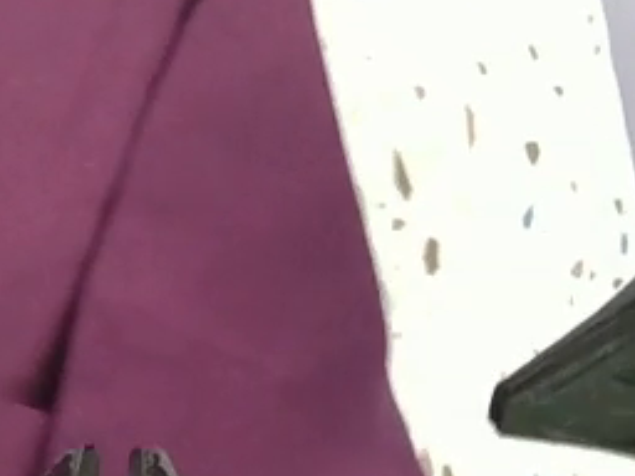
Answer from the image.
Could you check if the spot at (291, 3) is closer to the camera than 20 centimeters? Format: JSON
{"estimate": false}
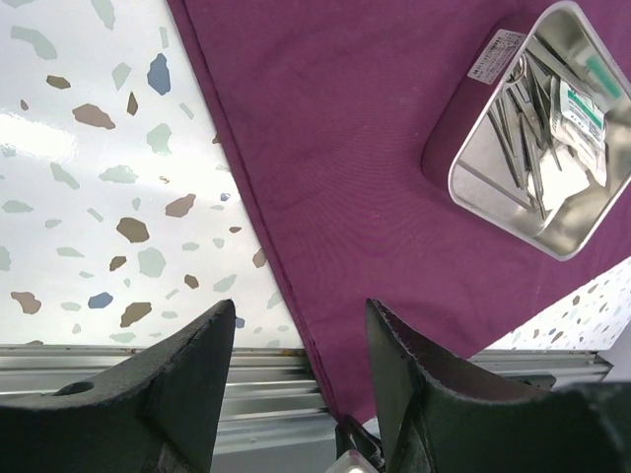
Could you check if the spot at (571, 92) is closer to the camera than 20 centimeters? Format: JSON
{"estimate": false}
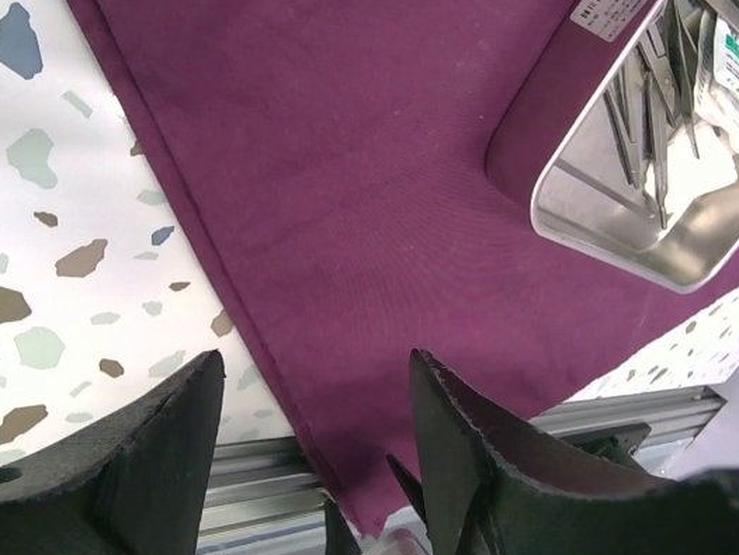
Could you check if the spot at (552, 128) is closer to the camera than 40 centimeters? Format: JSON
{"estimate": true}
